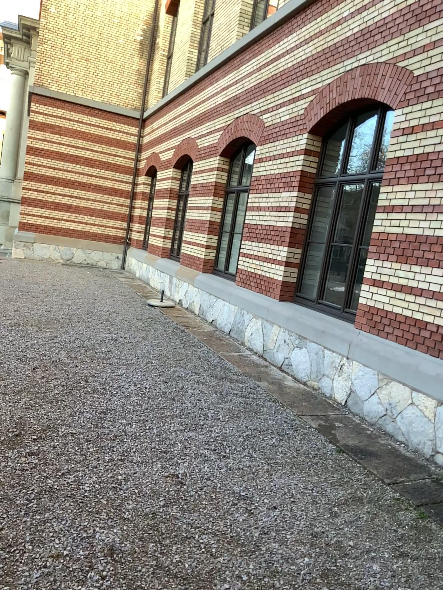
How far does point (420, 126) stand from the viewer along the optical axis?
470cm

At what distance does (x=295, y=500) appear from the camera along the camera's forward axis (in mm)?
3160

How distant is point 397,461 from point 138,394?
7.83 feet

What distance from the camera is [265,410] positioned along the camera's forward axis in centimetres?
477

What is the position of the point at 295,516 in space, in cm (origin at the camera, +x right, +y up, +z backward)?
(46, -139, -298)

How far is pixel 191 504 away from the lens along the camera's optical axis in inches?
116

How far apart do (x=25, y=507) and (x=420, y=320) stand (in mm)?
3504

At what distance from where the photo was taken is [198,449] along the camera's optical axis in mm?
3713

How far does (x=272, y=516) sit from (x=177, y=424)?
1400 millimetres

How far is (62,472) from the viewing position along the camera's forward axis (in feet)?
10.2

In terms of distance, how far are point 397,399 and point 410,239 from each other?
1.51 m

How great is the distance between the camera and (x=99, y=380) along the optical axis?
4.93 meters

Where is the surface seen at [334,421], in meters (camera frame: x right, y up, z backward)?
(1.09, -1.27, -4.66)

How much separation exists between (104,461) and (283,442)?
4.95 ft

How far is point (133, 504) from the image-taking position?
9.40 feet

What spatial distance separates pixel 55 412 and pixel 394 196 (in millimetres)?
3791

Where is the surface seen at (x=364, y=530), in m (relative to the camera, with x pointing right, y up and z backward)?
(0.87, -1.46, -2.94)

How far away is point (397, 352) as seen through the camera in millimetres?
4664
